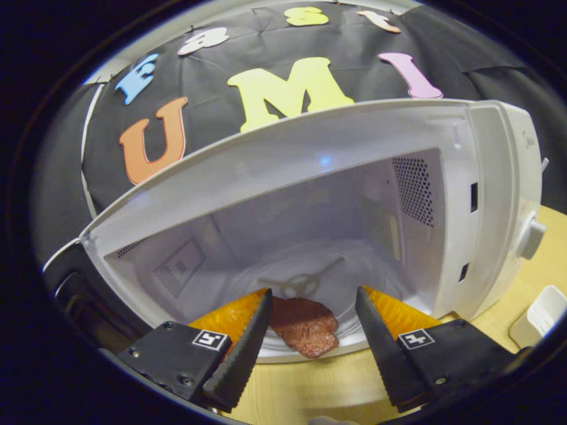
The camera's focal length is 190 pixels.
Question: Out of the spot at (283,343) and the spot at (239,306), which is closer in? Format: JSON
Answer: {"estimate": "spot at (239,306)"}

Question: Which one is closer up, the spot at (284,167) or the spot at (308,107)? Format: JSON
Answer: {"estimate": "spot at (284,167)"}

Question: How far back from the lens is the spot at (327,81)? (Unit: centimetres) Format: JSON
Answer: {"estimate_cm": 47.4}

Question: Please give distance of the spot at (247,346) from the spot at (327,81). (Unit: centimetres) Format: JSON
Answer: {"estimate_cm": 71.9}

